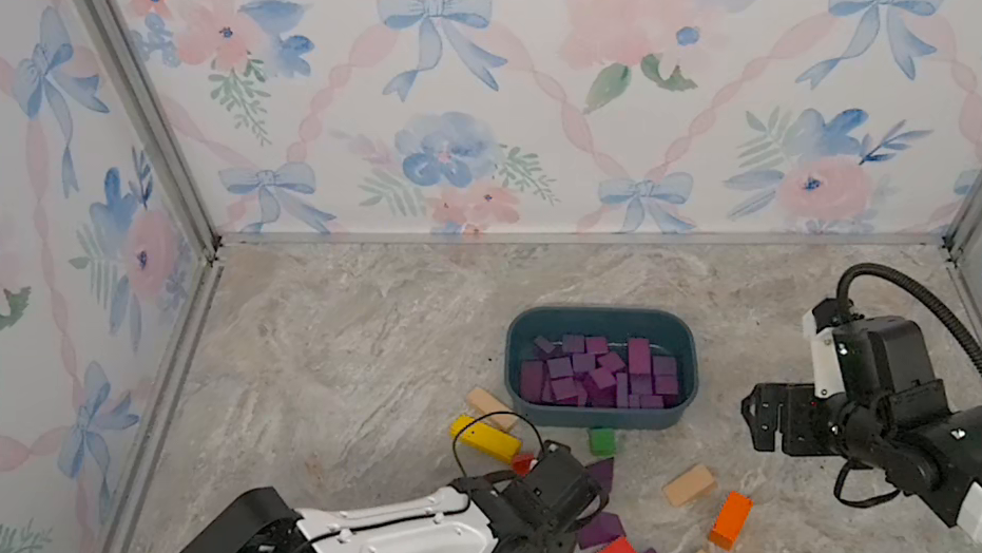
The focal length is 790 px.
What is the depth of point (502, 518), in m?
0.671
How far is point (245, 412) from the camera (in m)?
1.040
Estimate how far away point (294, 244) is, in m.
1.221
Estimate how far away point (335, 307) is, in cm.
114.7
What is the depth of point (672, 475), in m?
0.974
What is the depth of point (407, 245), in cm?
122.3
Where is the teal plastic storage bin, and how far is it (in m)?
(599, 367), 1.041 m
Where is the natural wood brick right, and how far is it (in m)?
(698, 481), 0.965 m
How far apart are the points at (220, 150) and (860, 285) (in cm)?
96.2
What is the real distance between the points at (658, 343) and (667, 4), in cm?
43.6
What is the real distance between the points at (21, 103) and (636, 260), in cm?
80.8
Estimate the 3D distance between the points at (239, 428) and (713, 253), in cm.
72.9
